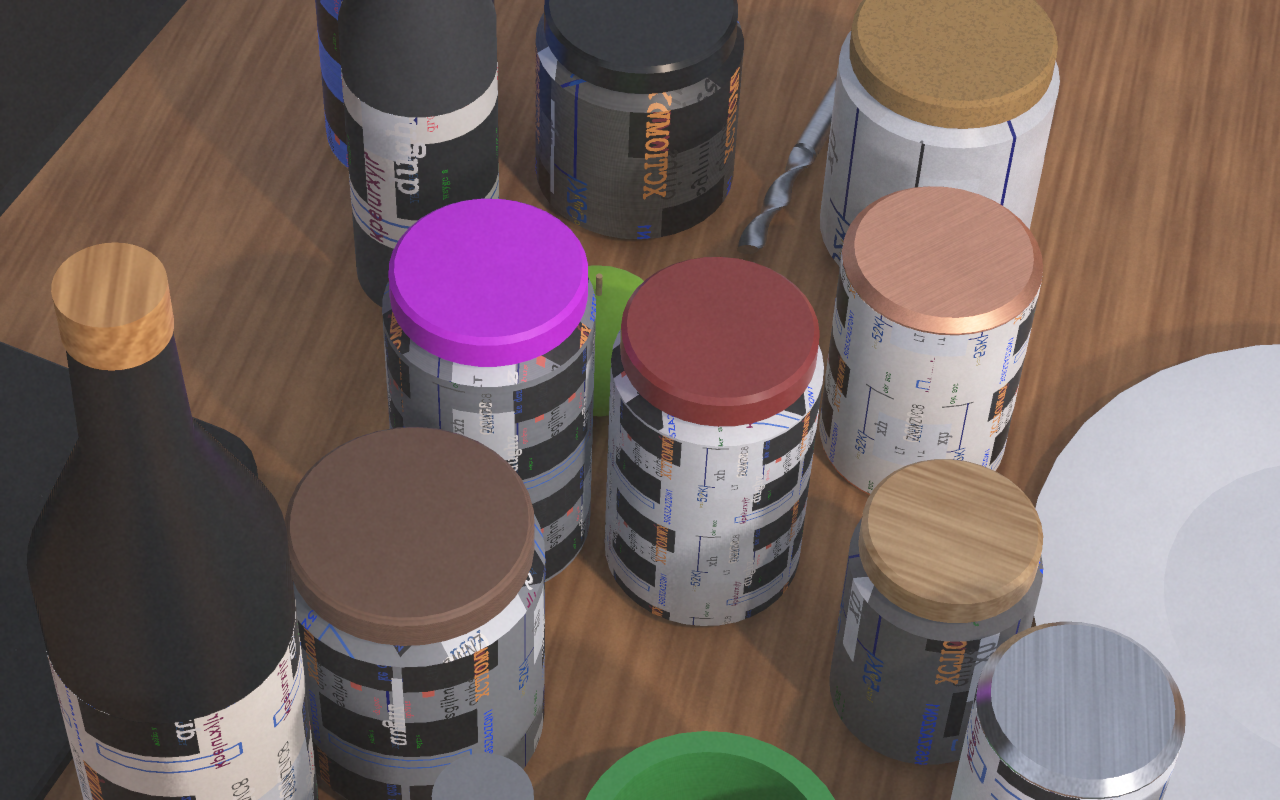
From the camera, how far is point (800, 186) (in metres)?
1.140

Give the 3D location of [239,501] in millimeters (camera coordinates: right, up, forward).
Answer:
(-115, -29, 754)

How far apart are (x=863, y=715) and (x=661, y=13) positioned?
0.302 m

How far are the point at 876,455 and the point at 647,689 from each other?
12.8 cm

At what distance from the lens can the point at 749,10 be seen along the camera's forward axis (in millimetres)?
1211

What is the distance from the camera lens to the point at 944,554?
0.886 meters

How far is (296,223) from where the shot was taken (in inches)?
43.95

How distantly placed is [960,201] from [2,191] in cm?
34.8

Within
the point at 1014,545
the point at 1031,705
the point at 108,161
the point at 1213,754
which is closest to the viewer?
the point at 1031,705

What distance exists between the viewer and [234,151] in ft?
3.748

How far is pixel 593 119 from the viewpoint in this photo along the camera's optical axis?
1060mm

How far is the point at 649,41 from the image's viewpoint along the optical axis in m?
1.049

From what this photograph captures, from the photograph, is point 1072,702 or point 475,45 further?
point 475,45

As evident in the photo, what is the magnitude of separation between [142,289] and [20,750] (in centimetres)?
30.5

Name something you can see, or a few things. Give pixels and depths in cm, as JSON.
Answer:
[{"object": "jar", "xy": [637, 112], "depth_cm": 105.2}]

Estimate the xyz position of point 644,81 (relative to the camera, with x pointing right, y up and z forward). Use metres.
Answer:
(0.002, 0.126, 1.043)

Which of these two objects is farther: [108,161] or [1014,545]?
[108,161]

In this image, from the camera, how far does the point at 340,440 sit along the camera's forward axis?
41.01 inches
